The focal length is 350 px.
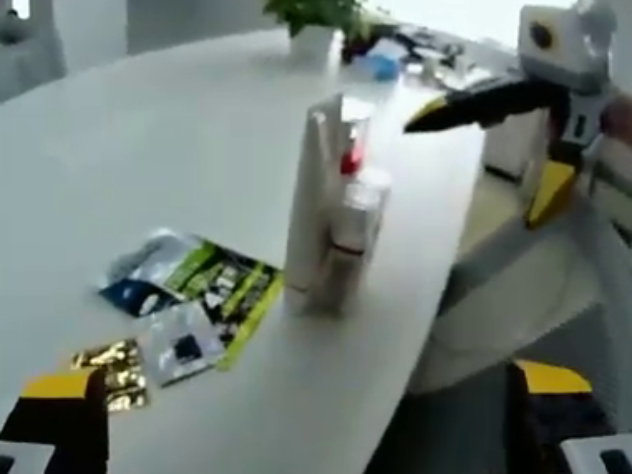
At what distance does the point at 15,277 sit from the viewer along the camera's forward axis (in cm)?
27.2

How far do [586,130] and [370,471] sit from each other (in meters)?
0.29

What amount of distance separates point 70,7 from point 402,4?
7.644 feet

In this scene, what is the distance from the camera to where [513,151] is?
2.09 meters

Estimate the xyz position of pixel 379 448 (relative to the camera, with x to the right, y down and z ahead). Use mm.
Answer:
(49, 157, 226)

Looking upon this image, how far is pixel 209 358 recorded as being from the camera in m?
0.26

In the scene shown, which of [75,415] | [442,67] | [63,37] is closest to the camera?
[75,415]

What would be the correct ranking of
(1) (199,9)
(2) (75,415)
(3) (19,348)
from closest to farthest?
(2) (75,415) < (3) (19,348) < (1) (199,9)

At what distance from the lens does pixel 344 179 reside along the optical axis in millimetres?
255

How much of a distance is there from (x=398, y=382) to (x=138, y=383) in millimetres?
205

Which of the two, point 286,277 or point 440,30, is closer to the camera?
point 286,277

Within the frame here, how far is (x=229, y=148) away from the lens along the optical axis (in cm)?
51.9

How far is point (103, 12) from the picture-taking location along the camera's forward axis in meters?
1.91

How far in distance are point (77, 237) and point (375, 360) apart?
0.34 m

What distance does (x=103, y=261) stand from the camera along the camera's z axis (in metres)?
0.32

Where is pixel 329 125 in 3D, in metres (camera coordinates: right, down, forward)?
(0.009, -0.067, 0.206)

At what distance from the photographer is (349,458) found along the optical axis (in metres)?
0.21

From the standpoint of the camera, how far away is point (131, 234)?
0.35 m

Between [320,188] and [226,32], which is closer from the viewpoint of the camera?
[320,188]

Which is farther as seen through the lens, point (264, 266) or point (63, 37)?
point (63, 37)

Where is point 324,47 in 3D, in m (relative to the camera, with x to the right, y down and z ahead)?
(0.033, -0.591, 0.989)

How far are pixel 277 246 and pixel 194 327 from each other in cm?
12.9

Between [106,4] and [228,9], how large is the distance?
3.254 feet
